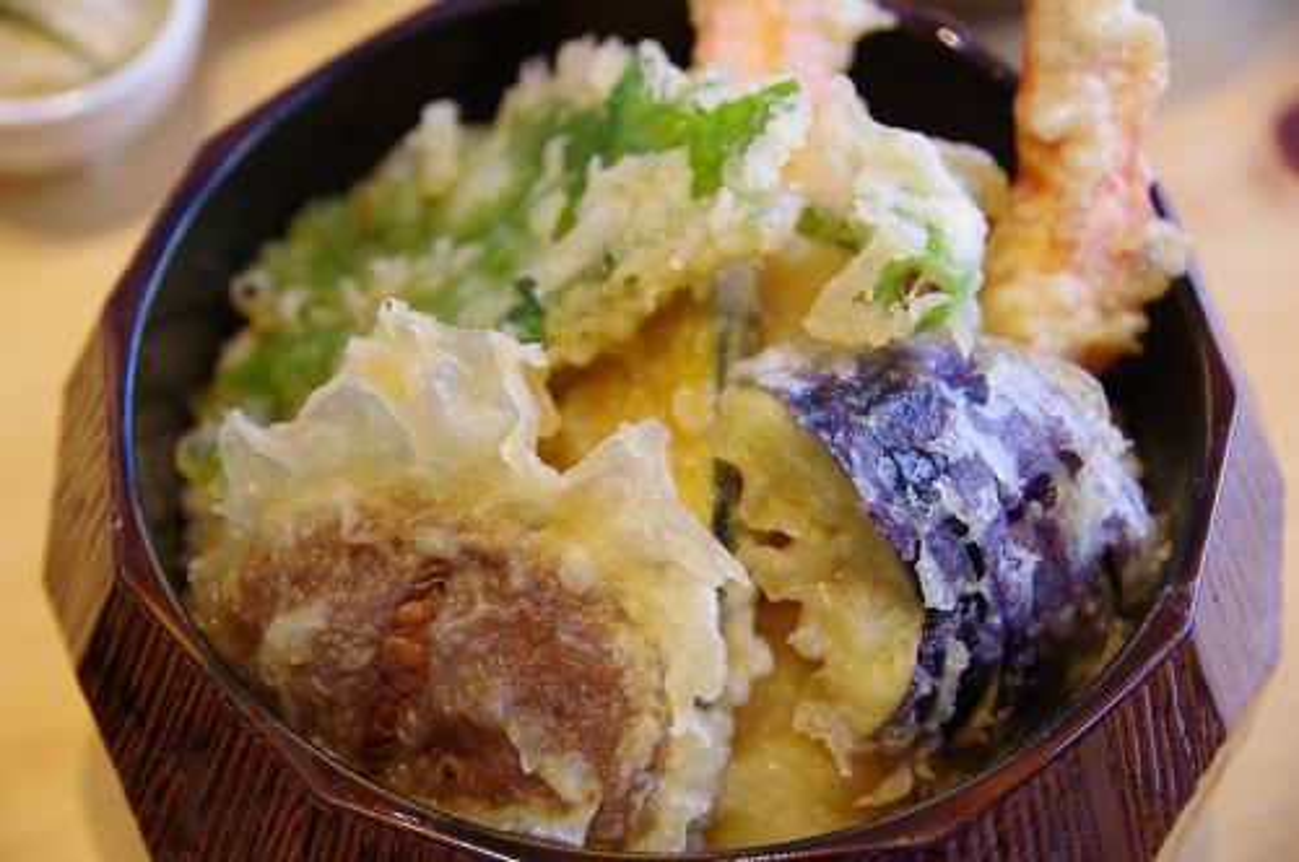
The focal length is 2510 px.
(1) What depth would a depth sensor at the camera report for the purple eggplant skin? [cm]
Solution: Around 30.4 cm.
